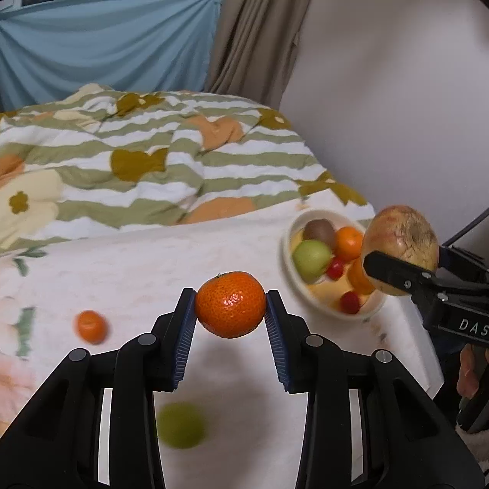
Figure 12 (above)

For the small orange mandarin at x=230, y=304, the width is 3 cm.
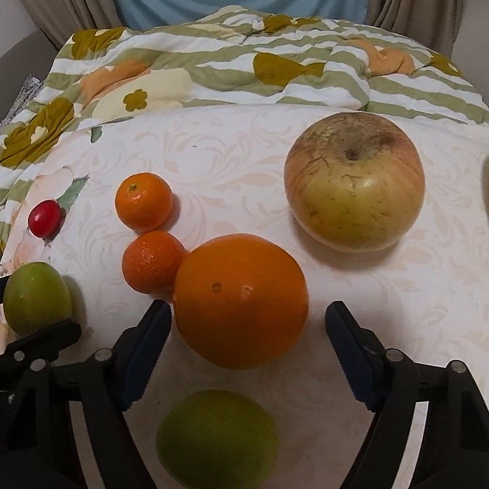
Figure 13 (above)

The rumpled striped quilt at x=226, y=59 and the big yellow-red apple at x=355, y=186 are 62 cm apart.
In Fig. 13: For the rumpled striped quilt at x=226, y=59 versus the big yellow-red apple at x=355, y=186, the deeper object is the rumpled striped quilt.
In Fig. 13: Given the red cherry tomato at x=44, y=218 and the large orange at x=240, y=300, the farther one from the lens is the red cherry tomato.
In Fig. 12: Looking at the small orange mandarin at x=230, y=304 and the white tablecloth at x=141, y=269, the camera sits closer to the small orange mandarin.
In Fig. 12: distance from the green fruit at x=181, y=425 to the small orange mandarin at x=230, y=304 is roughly 15 cm
